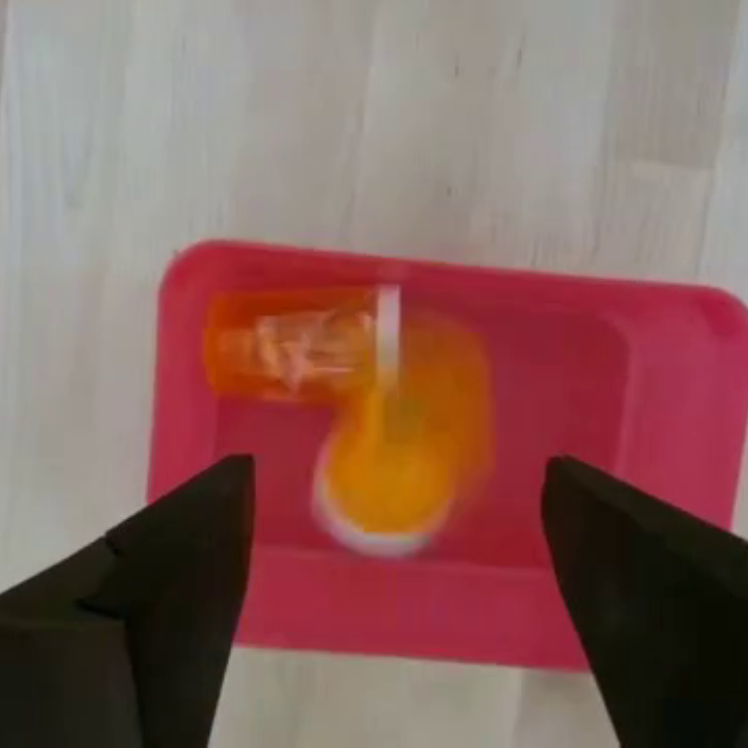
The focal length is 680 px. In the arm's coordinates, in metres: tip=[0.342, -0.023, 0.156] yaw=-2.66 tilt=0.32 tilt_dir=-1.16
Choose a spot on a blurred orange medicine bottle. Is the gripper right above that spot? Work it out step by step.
Blurred orange medicine bottle: at (404, 441)
Going straight down, the gripper lands at: (356, 421)
Error right in the picture ≈ 0.020 m
Error up in the picture ≈ -0.009 m
Picture right, in the arm's axes = (cos(yaw), sin(yaw)) = (cos(-2.66), sin(-2.66)) = (-0.886, -0.463)
Picture up, in the arm's axes = (-sin(yaw), cos(yaw)) = (0.463, -0.886)
Move = error right × picture right + error up × picture up = 0.020 × (-0.886, -0.463) + (-0.009) × (0.463, -0.886) = (-0.022, -0.001) m
Target = tip + move = (0.342, -0.023) + (-0.022, -0.001) = (0.320, -0.024) m
Distance to move = √((-0.022)² + (-0.001)²) = 0.022 m
Lined up (within 0.02 m)? 0.022 ≥ 0.02, so no
